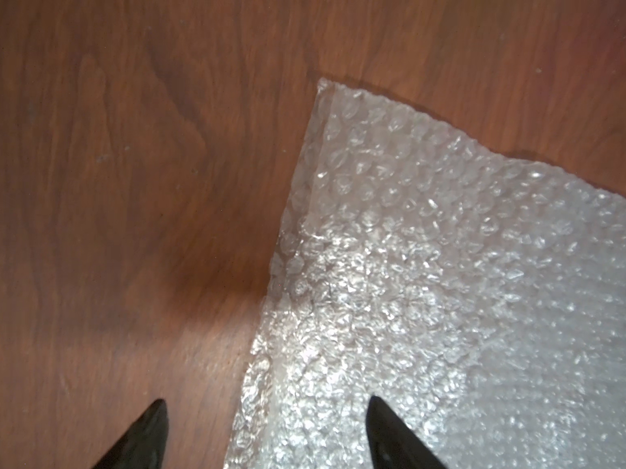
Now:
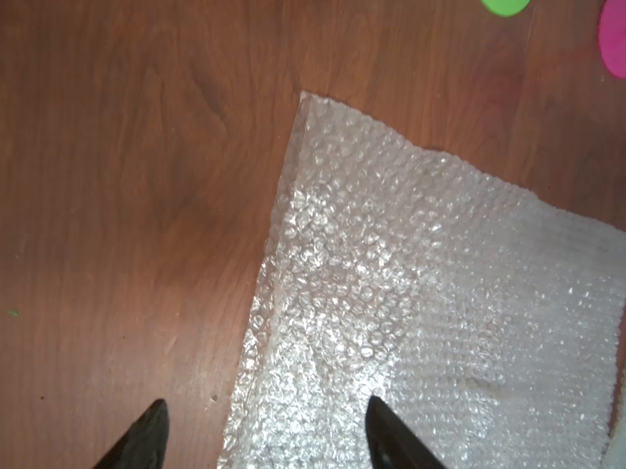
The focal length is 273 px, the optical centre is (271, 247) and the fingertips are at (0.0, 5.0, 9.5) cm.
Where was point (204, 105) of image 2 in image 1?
[171, 108]
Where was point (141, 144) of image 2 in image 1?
[81, 172]
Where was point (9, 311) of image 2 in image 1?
out of view
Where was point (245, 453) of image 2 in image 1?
out of view
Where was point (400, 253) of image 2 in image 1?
[456, 312]
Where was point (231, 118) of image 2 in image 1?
[212, 126]
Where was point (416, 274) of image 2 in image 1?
[477, 337]
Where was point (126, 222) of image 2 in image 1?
[69, 281]
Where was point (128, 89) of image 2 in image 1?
[56, 92]
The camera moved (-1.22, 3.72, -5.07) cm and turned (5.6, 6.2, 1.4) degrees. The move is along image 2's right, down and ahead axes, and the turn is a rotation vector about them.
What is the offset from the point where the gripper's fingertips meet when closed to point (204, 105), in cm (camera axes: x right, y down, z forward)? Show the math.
Match in image 1: (171, 108)
Lens distortion: small
With the camera's turn undone = (171, 108) rotated by (-5.6, -6.2, -1.4) degrees = (138, 137)
Disparity in x = 138 - 204 = -66 px
Pixels from centre = 138 - 271 = -133 px
Depth = (focal length * move right - pixels from centre * move ahead) / disparity = (273 * (-1.22) - (-133) * (-5.07)) / (-66) = (-333.06 - 674.31) / (-66) = -1007.37 / (-66) = 15.3 cm
Right of the camera ≈ -3.8 cm
Down from the camera ≈ -7.5 cm
Offset = (right, down, depth) - fingertips = (-3.8, -7.5, 15.3) - (0.0, 5.0, 9.5) = (-3.8, -12.5, 5.8) cm
Between the fingers? no
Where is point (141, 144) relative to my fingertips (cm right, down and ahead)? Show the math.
Match in image 1: (81, 172)
Lens distortion: small
With the camera's turn undone = (81, 172) rotated by (-5.6, -6.2, -1.4) degrees = (37, 200)
Disparity in x = 37 - 141 = -104 px
Pixels from centre = 37 - 271 = -234 px
Depth = (focal length * move right - pixels from centre * move ahead) / disparity = (273 * (-1.22) - (-234) * (-5.07)) / (-104) = (-333.06 - 1186.38) / (-104) = -1519.44 / (-104) = 14.6 cm
Right of the camera ≈ -7.0 cm
Down from the camera ≈ -5.2 cm
Offset = (right, down, depth) - fingertips = (-7.0, -5.2, 14.6) - (0.0, 5.0, 9.5) = (-7.0, -10.2, 5.1) cm
Between the fingers? no
